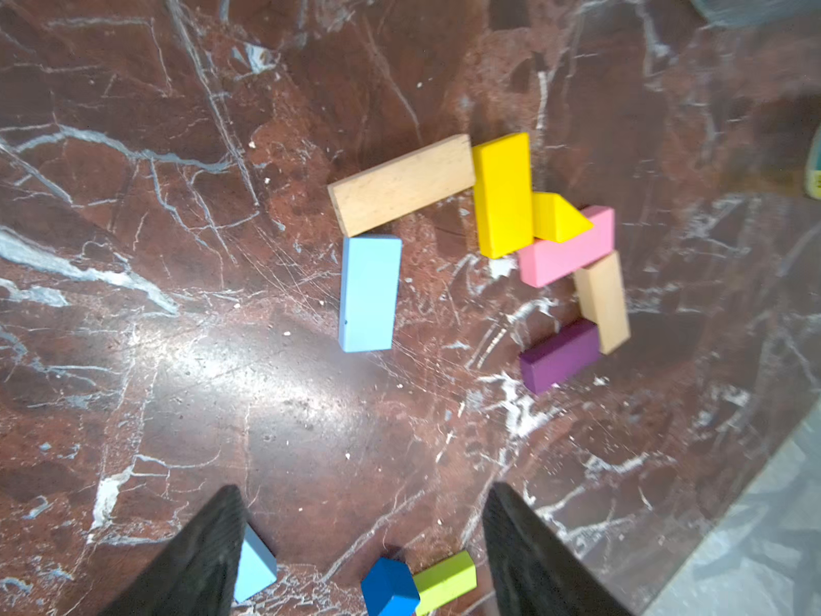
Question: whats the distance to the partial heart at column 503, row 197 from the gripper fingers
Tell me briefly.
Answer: That's about 0.167 m.

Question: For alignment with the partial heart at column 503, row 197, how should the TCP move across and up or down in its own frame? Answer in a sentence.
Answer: It's 0.078 m right and 0.052 m up in the gripper's frame.

